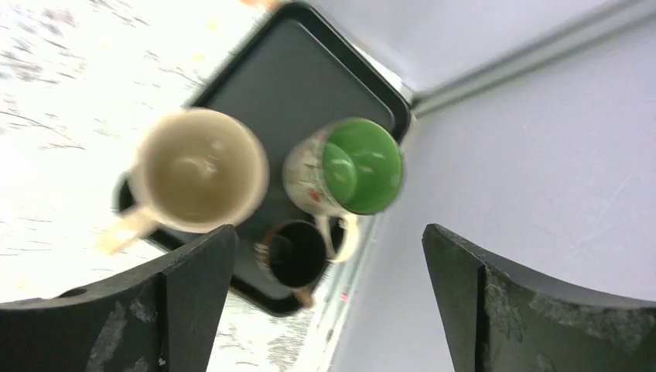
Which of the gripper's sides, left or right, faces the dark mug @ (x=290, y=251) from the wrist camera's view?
Left.
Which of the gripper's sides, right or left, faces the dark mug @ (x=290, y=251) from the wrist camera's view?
Left.
